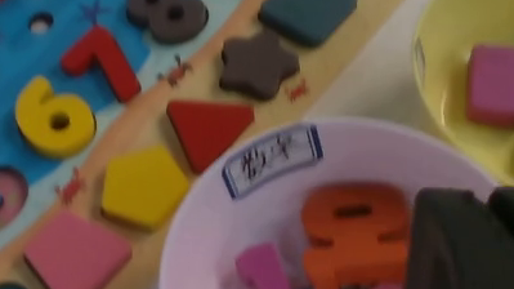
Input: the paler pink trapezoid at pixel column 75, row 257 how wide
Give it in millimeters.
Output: 30 millimeters
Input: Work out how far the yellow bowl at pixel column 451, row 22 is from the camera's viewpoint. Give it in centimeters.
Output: 31.2 centimeters
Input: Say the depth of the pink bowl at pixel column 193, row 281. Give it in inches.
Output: 10.4 inches
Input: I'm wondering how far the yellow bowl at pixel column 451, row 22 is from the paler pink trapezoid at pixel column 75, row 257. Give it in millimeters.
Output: 172 millimeters
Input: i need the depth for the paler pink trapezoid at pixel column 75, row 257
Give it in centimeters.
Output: 29.3 centimeters
